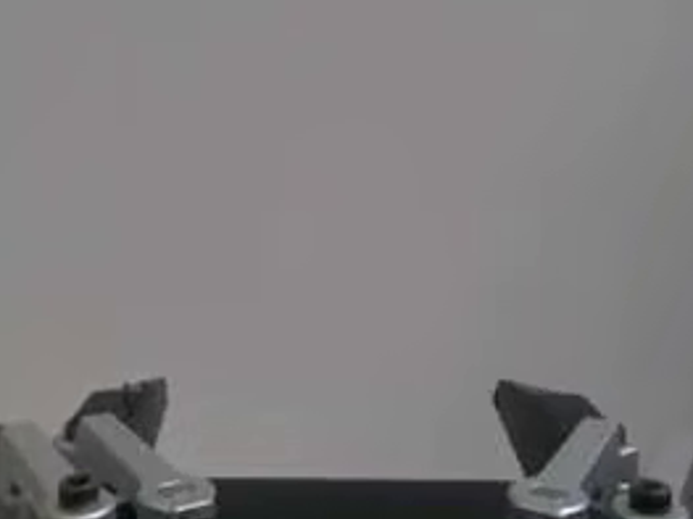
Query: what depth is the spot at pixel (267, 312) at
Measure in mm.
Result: 562
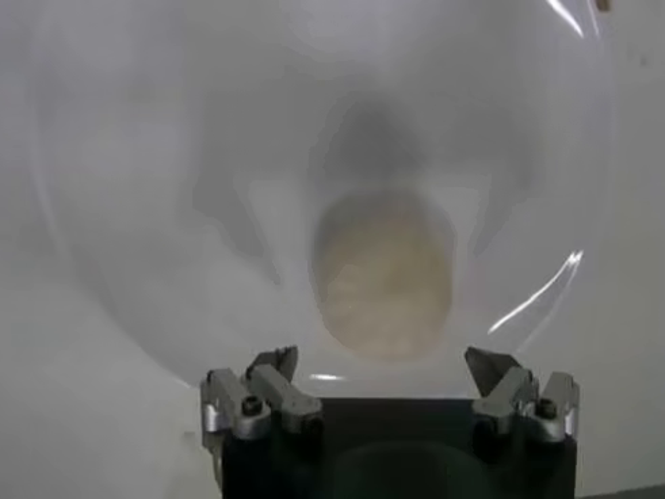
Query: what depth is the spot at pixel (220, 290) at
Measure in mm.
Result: 270
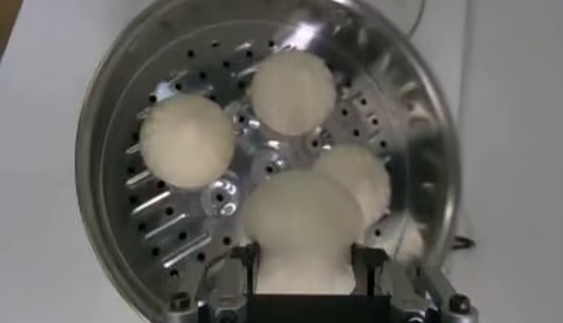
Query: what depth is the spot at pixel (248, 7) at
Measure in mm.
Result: 372
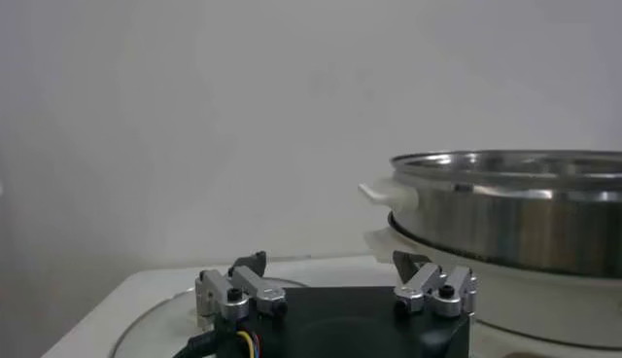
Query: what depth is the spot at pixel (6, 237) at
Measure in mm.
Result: 602
